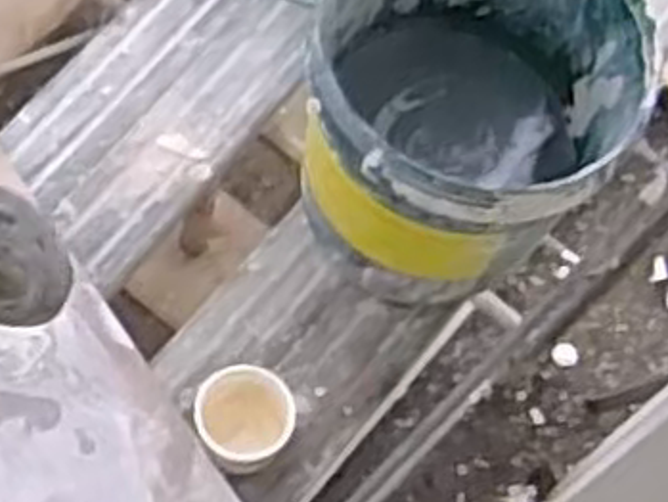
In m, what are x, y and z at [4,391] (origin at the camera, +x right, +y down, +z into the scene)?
(-0.329, 0.141, 1.340)

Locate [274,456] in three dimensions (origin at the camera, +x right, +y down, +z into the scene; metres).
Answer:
(-0.060, 0.205, 1.359)

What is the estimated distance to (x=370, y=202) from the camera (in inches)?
50.74

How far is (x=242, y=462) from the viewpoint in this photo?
133.9cm

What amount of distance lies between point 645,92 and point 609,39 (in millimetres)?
82

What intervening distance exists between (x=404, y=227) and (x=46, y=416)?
401 millimetres

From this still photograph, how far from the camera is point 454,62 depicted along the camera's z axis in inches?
55.81

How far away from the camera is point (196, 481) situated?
1.34 meters

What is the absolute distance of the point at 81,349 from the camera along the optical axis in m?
1.37

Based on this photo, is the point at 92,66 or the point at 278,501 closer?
the point at 278,501

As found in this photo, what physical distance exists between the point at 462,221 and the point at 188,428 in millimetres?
358

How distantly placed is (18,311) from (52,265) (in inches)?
2.15

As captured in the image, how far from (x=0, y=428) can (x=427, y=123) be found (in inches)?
20.61

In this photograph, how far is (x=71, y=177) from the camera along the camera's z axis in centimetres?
146.9

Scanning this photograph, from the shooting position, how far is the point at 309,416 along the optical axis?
1.40m

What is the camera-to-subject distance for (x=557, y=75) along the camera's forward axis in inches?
55.30

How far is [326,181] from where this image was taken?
4.288ft

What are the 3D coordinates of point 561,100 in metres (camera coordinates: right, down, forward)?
(0.232, -0.154, 1.409)

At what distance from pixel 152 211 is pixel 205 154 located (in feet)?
0.29

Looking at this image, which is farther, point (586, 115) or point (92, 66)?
point (92, 66)

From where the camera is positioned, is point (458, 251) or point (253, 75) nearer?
point (458, 251)
